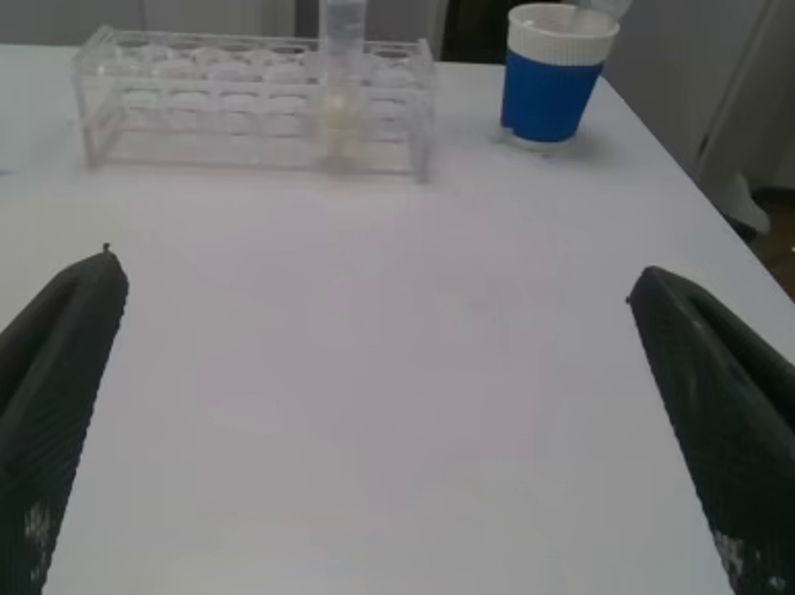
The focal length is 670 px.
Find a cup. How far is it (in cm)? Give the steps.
Position in the image: (559, 40)
Edges: (553, 146), (565, 5)
Size in pixels = √((565 − 553)² + (146 − 5)²) = 142 px
True size ≈ 10.5 cm
Distance = focal length × true size / size in pixels = 670 × 10.5 / 142 = 49.5 cm
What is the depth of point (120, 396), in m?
0.302
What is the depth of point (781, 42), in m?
1.417
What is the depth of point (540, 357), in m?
0.330
